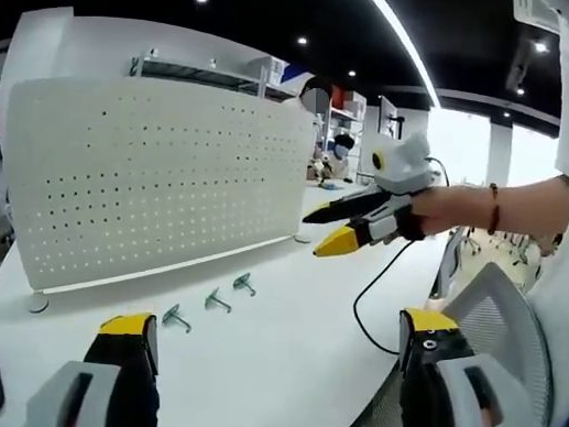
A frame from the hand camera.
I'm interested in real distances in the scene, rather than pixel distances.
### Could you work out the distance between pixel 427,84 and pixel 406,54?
My estimate is 0.68 metres.

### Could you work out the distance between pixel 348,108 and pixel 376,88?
My estimate is 1.03 metres.

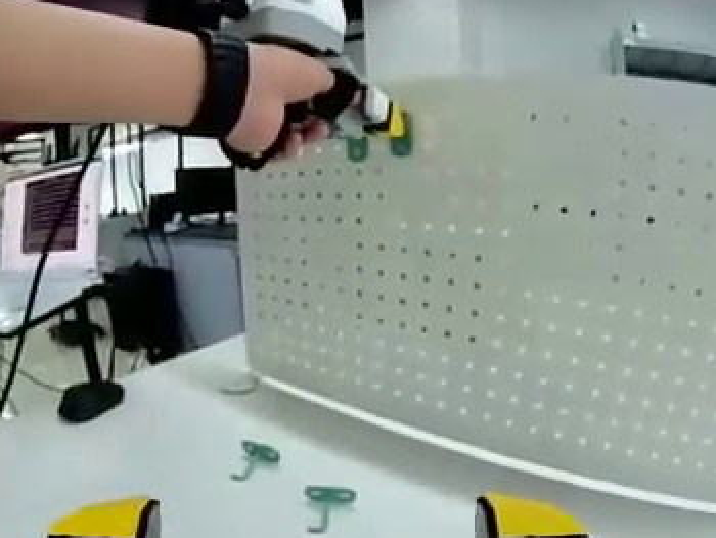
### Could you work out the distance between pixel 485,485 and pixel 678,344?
My estimate is 0.22 metres.

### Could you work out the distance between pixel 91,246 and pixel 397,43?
My estimate is 2.54 metres.

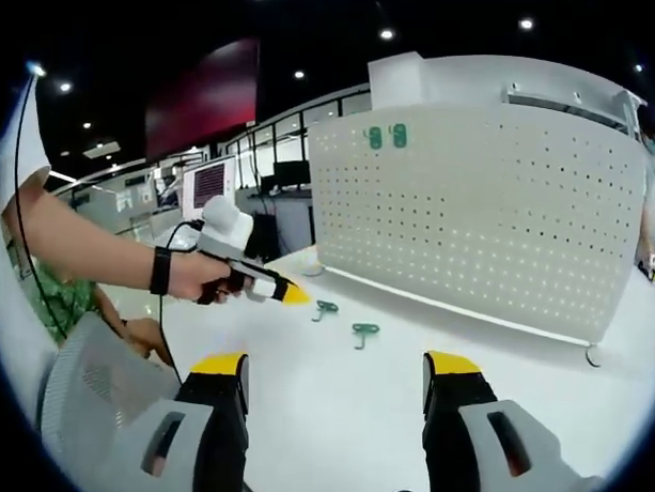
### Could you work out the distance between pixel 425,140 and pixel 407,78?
My estimate is 2.61 metres.

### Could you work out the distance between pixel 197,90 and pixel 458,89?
My estimate is 2.71 metres.

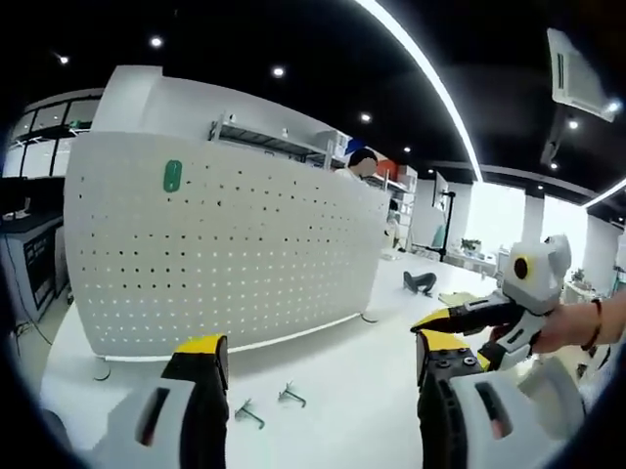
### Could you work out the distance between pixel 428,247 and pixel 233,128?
My estimate is 2.43 metres.

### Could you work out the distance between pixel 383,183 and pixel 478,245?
My estimate is 2.22 metres.

